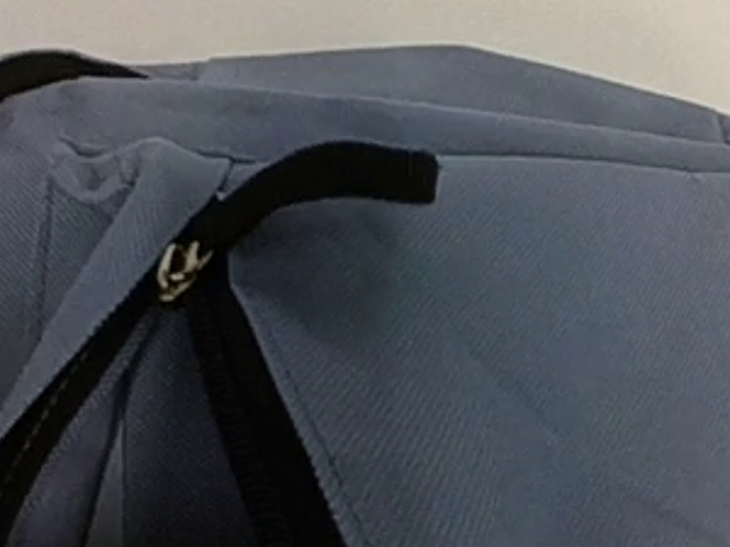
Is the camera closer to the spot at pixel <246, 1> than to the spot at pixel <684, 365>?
no
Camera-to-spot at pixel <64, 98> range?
roughly 8.3 inches
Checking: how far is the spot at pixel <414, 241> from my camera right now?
roughly 7.3 inches
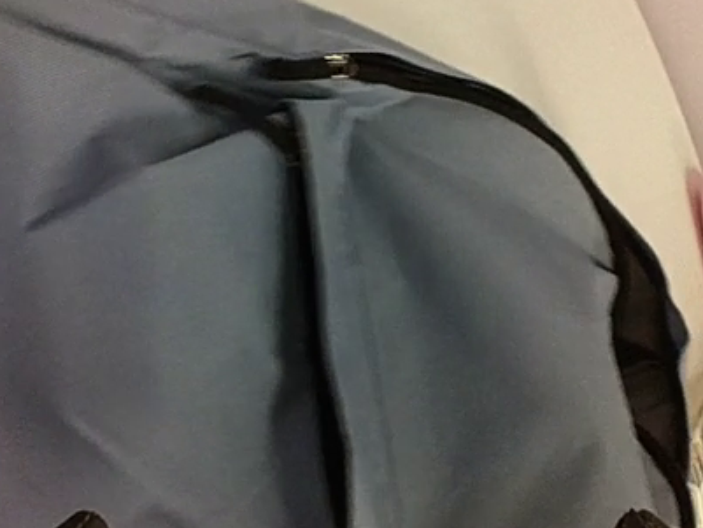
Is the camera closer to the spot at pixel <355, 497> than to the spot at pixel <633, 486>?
yes
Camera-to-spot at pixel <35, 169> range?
roughly 6.9 inches
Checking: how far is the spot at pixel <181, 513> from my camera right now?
roughly 7.1 inches
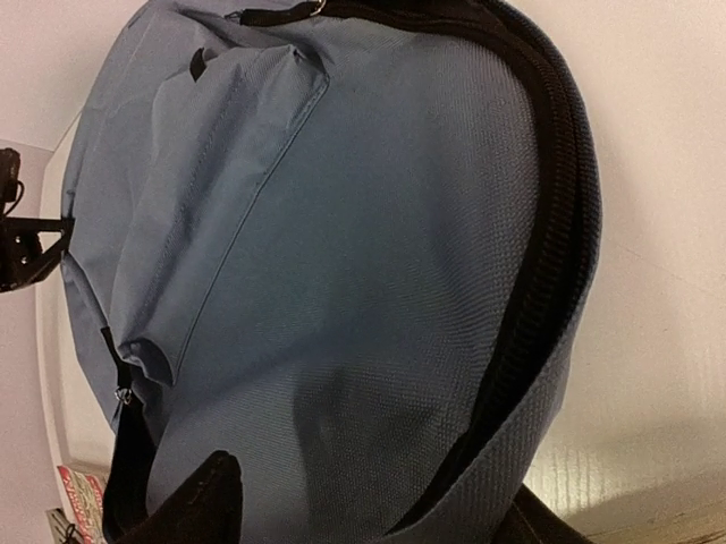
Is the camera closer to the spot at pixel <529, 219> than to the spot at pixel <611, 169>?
yes
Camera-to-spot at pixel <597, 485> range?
roughly 4.8 inches
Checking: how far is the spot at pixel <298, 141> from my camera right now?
roughly 7.4 inches
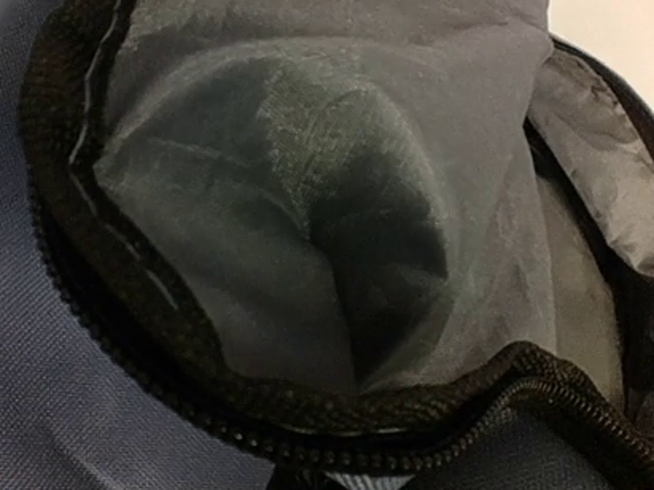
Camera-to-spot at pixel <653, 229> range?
roughly 10.6 inches
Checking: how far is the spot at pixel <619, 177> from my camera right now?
roughly 10.4 inches
